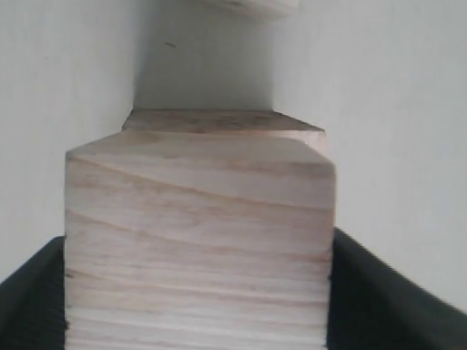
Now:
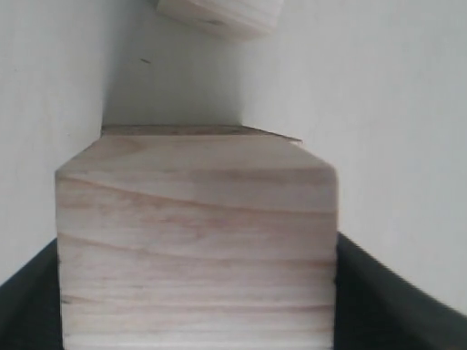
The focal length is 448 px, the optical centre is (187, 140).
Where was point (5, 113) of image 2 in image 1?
[39, 99]
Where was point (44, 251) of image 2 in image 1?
moved
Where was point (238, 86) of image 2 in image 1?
[265, 68]
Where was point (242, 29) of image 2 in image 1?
[263, 10]
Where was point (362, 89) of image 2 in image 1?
[402, 68]
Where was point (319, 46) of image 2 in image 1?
[353, 23]
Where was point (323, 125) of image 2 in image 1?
[358, 106]
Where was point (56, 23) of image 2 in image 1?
[83, 11]
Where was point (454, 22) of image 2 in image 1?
out of view
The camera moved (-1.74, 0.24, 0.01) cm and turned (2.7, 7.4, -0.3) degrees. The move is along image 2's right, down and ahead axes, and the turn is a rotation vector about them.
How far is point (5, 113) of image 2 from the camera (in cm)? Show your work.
Match in image 1: (39, 99)
Lens distortion: small
With the camera's turn undone = (39, 99) rotated by (-2.7, -7.4, 0.3) degrees = (-28, 118)
Shift in x = -28 - 5 = -33 px
Pixels from centre = -28 - 187 = -215 px
Depth = (focal length × move right - pixels from centre × move ahead) / shift = (448 × (-1.74) - (-215) × 0.01) / (-33) = (-779.52 - (-2.15)) / (-33) = -777.37 / (-33) = 23.6 cm
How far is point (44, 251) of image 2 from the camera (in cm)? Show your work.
Match in image 1: it moved, so can't triangulate
Estimated depth ≈ 10.6 cm
